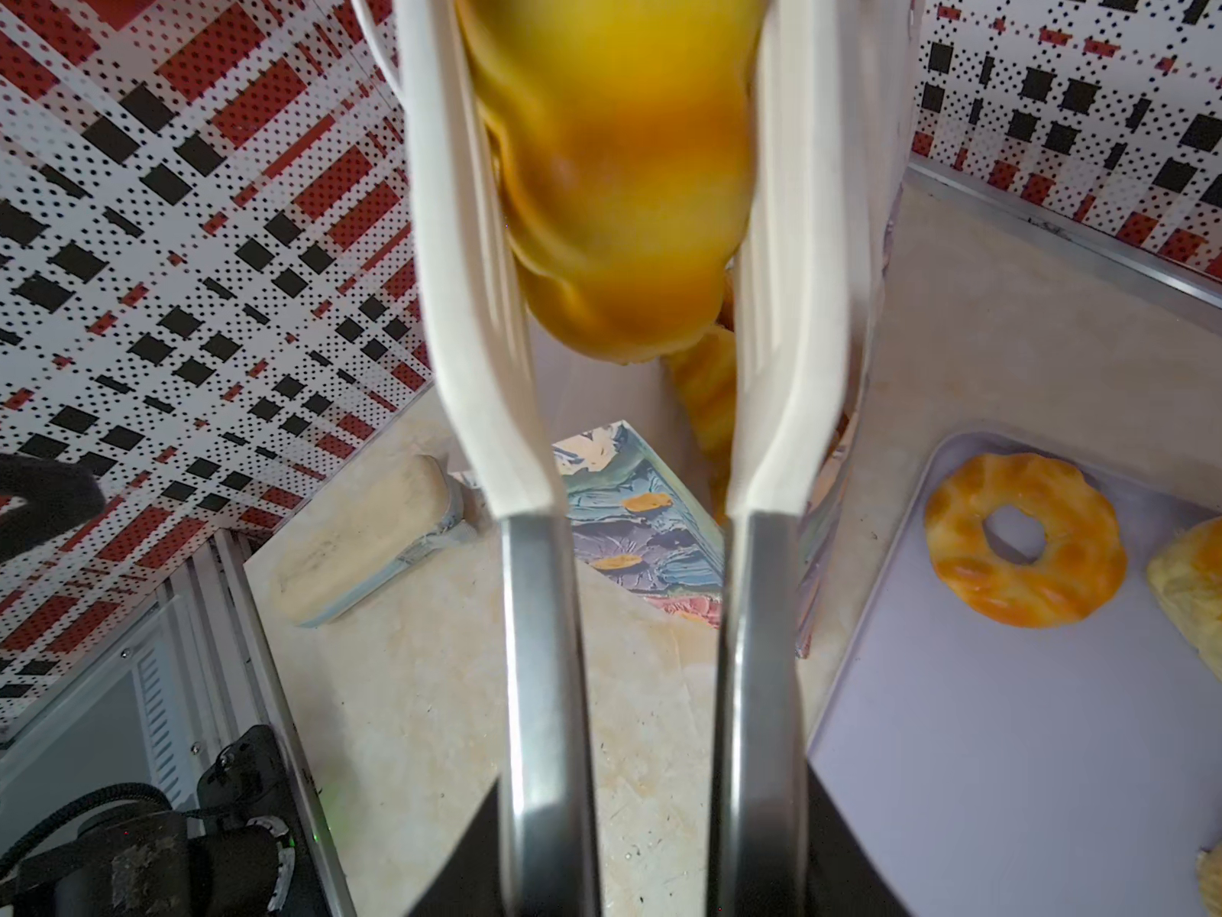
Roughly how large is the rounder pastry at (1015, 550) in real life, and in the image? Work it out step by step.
Physical span ≈ 10.1 cm
Opposite edges: (963, 600), (1087, 482)
Span in pixels = √((1087 − 963)² + (600 − 482)²) = 171 px
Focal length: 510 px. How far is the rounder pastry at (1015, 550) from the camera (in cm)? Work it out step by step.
Depth = focal length × physical span / span in pixels = 510 × 10.1 / 171 = 30.1 cm
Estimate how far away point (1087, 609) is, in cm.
29.4
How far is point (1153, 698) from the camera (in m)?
0.287
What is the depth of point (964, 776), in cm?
29.7
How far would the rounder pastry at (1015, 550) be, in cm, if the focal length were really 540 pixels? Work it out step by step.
Depth = focal length × physical span / span in pixels = 540 × 10.1 / 171 = 31.9 cm
